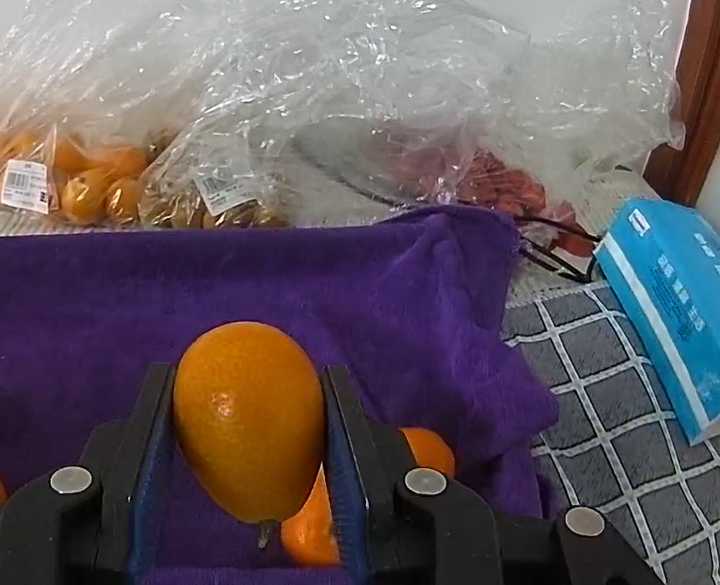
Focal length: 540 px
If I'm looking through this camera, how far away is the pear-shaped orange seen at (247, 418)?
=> 9.2 centimetres.
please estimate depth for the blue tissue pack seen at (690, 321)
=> 27.4 centimetres.
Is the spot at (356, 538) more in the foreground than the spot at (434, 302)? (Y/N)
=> Y.
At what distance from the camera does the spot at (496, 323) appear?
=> 32.2 centimetres.
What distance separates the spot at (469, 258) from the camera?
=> 33.1 centimetres.
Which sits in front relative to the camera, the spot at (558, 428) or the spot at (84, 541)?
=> The spot at (84, 541).
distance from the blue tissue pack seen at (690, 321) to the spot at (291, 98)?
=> 27.9 centimetres.
